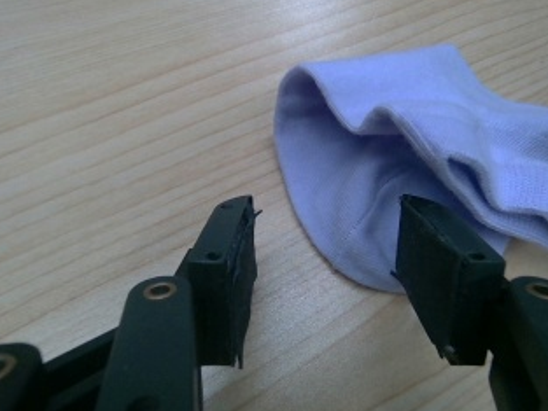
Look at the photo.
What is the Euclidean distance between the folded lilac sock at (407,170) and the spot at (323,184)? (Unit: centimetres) Looks like 2.6 centimetres.
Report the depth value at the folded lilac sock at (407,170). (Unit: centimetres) Around 11.4 centimetres.
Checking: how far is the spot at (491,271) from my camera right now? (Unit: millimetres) The depth is 66 millimetres.
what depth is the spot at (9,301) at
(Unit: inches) Somewhere near 4.5 inches.
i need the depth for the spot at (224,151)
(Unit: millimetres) The depth is 140 millimetres.
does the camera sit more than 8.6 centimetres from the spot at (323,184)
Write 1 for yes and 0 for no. 1
